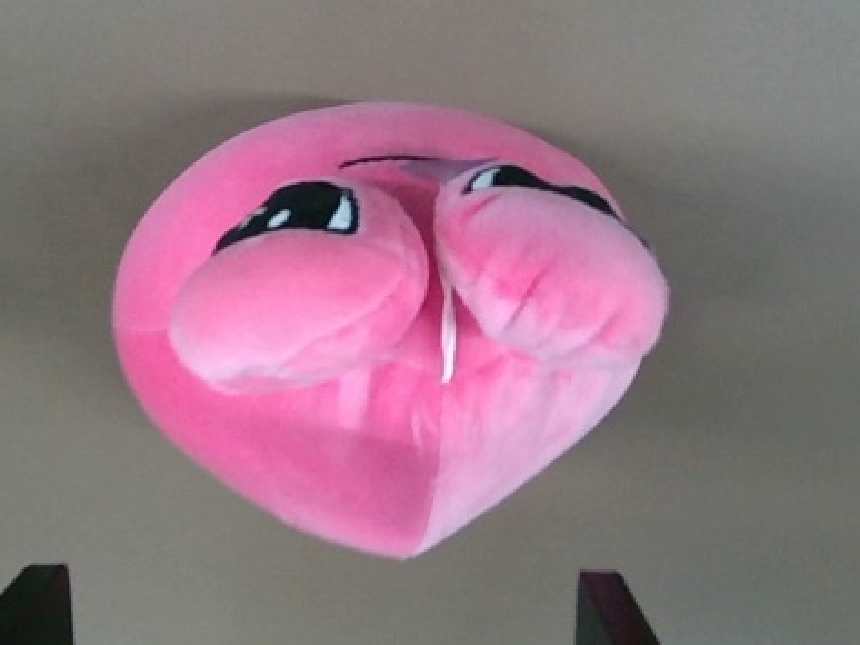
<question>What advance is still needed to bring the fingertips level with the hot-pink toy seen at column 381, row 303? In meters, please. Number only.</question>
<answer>0.016</answer>
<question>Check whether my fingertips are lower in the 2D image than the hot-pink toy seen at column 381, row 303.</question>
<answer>Yes</answer>
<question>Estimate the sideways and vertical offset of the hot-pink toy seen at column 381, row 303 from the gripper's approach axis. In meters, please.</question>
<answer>0.009 right, then 0.053 up</answer>
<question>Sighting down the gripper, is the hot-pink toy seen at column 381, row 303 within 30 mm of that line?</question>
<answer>No</answer>
